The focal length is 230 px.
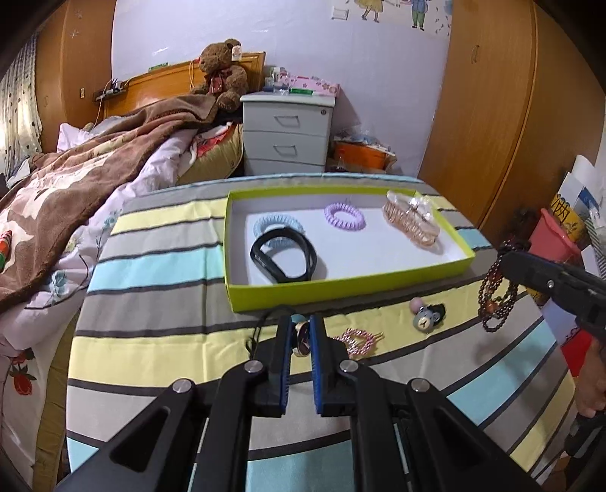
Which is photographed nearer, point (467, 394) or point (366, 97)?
point (467, 394)

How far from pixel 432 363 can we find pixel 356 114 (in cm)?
140.6

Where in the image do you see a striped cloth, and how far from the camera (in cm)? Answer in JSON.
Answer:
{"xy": [159, 299], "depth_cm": 18.9}

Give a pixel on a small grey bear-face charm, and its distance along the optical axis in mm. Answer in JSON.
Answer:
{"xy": [426, 316], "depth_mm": 184}

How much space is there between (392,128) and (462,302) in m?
1.35

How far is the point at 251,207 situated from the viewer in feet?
0.94

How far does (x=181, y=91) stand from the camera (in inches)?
42.88

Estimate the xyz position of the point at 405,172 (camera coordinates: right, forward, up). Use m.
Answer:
(0.705, 1.366, 0.586)

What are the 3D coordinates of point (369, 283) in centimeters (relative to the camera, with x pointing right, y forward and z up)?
(6.2, 19.8, -2.0)

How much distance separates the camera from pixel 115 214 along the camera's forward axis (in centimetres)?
37.9

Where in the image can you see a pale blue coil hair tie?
(279, 220)

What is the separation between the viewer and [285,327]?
106 mm

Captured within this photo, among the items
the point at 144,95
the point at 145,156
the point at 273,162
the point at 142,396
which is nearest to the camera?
the point at 142,396

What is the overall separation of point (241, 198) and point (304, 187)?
8.0cm

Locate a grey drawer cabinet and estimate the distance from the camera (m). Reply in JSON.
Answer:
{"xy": [286, 134], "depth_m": 0.908}

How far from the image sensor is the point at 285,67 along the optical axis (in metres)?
1.02

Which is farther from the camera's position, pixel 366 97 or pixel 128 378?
pixel 366 97

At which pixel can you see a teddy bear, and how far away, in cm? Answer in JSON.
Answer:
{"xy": [224, 72], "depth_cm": 82.9}

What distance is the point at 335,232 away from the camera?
0.28m

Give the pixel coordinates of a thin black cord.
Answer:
[261,322]

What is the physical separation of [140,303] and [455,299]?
0.33m

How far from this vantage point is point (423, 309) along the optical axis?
19.0 centimetres

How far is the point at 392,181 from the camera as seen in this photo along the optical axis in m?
0.41
